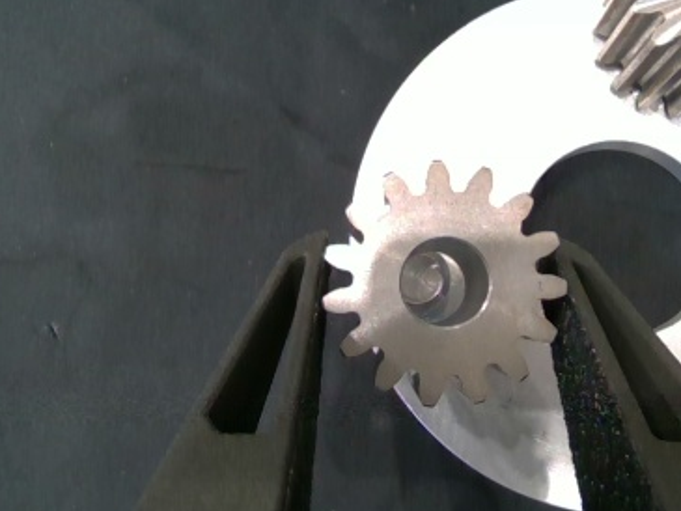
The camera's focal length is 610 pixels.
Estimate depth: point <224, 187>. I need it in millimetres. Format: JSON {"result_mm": 167}
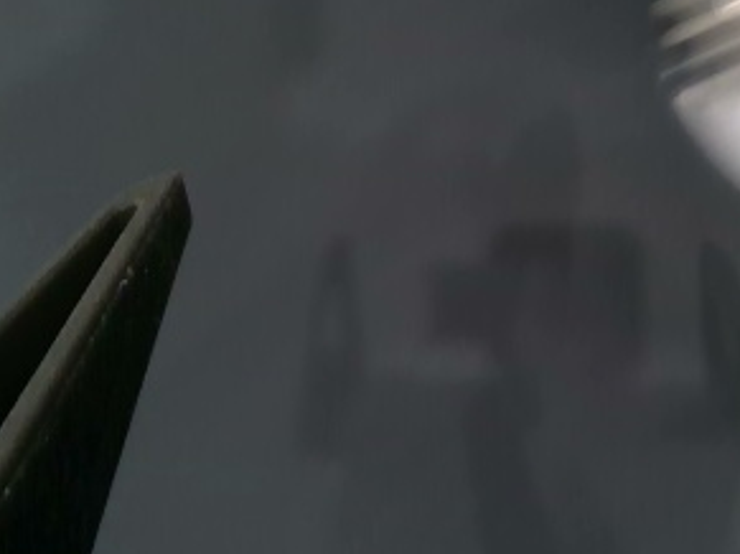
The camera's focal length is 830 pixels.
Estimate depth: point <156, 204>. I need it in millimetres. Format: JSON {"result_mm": 114}
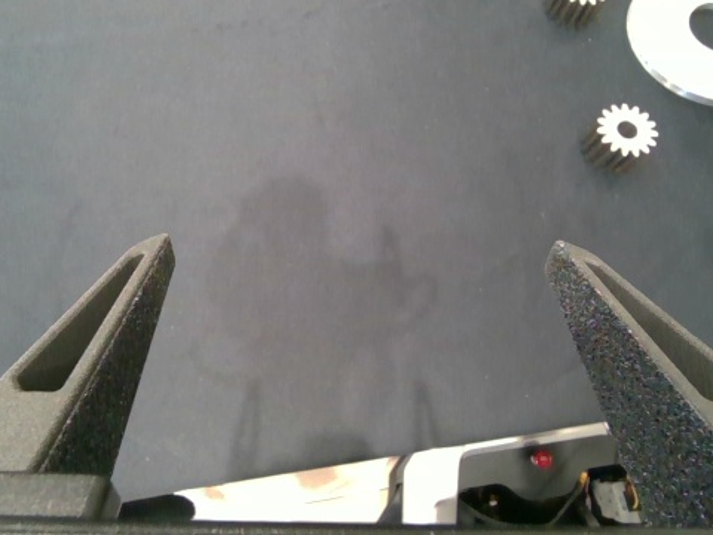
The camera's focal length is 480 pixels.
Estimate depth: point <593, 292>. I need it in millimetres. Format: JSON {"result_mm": 106}
